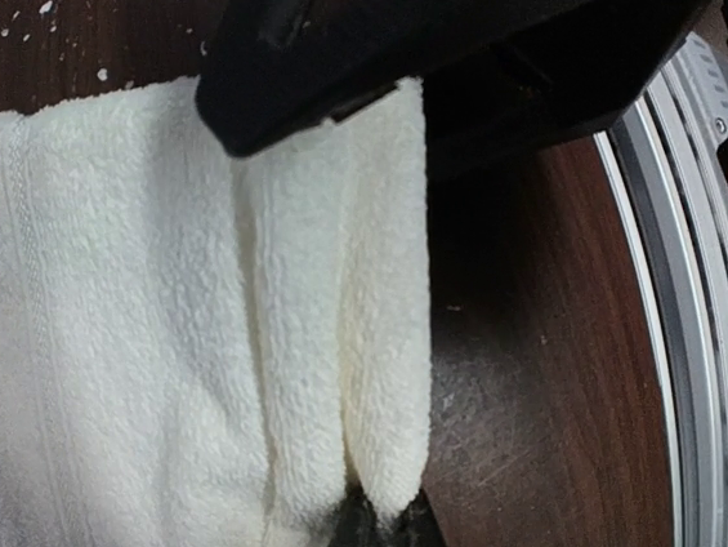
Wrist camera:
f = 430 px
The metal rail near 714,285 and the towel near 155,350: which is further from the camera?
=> The metal rail, it's more distant.
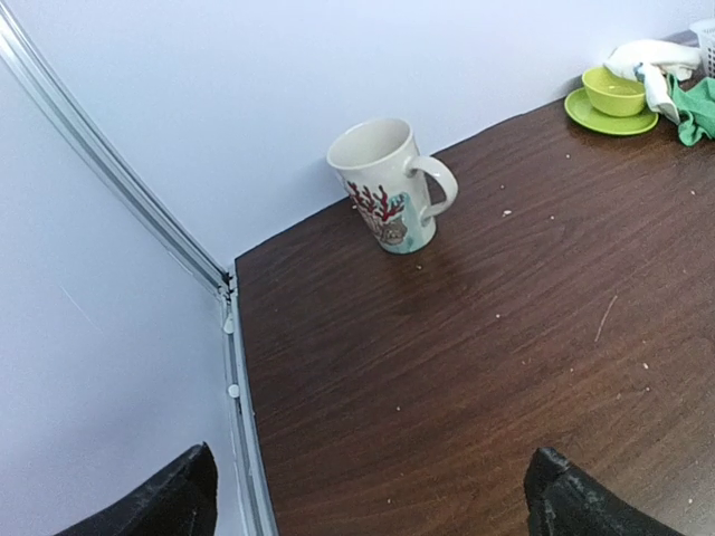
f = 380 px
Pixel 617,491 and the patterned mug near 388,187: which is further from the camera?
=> The patterned mug near 388,187, it's more distant.
